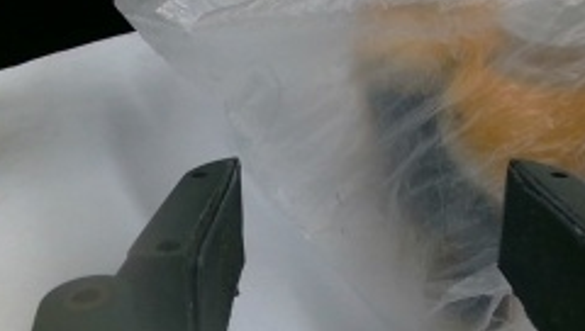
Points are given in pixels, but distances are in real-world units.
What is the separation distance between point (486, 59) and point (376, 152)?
0.188ft

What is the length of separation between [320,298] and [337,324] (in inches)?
0.71

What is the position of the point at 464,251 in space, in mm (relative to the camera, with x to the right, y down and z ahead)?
(55, 28, 167)

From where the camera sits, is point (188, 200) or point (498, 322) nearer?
point (188, 200)

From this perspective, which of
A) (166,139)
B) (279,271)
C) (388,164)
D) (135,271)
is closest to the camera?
(135,271)

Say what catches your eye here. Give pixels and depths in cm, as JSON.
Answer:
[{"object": "bottles", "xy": [493, 105], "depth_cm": 15.7}]

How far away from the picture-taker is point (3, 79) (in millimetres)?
487

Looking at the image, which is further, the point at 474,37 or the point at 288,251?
the point at 288,251

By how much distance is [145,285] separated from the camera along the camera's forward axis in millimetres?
72

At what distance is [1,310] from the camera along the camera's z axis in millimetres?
287

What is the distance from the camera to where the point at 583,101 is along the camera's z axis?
0.145 metres

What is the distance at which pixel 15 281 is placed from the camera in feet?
0.987

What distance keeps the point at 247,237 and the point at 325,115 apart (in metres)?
0.103

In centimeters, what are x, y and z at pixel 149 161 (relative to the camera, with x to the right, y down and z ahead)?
(-9.7, -0.3, 36.9)

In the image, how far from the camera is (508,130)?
0.154 m

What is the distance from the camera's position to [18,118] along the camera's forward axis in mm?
434

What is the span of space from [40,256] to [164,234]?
0.888 ft

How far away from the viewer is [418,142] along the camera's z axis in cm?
18.0
